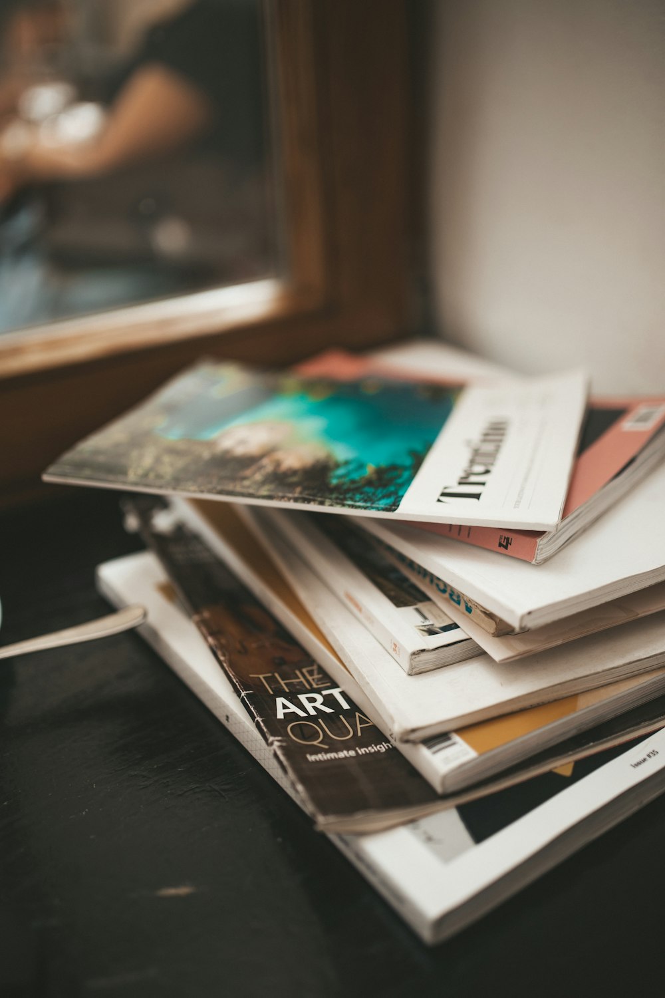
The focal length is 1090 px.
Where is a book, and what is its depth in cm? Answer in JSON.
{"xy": [347, 445], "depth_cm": 54.8}
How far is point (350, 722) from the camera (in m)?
0.472
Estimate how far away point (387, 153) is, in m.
0.739
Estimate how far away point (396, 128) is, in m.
0.736
